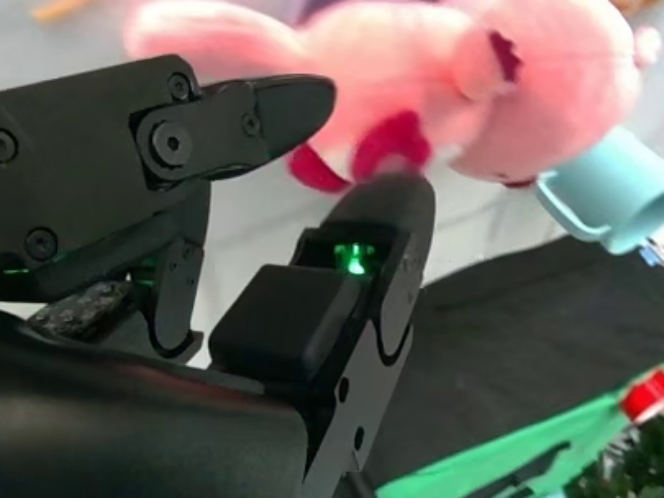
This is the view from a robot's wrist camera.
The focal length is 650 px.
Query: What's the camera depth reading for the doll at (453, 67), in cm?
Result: Somewhere near 25.6 centimeters.
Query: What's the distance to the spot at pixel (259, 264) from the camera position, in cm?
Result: Approximately 46.1 centimeters.
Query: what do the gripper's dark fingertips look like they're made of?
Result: They look like matte black plastic or rubber.
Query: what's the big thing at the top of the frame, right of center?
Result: a pink plush toy
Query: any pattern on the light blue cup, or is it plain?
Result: It looks plain light blue with no visible pattern.
